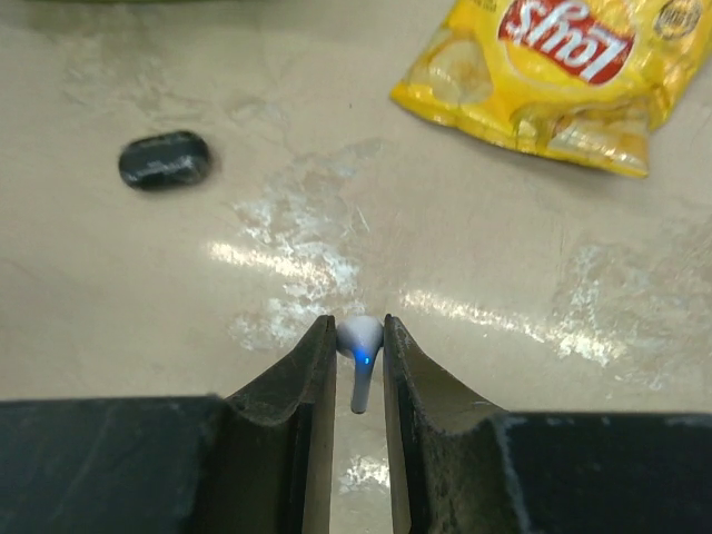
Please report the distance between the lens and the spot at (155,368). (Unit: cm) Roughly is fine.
30 centimeters
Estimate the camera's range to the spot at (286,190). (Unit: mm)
313 millimeters
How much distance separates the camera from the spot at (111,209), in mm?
330 millimeters
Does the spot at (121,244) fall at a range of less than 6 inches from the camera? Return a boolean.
False
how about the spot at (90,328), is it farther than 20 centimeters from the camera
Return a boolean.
True
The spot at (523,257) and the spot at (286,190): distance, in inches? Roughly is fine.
7 inches
